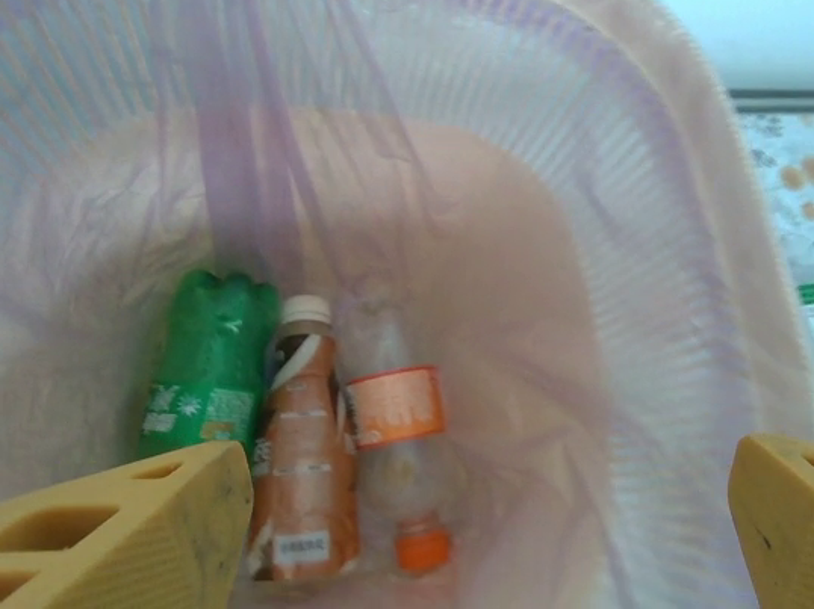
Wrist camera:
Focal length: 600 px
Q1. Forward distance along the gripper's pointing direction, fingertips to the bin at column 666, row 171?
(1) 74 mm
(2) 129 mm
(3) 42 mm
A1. 2

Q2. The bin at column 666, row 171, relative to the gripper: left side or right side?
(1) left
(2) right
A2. 2

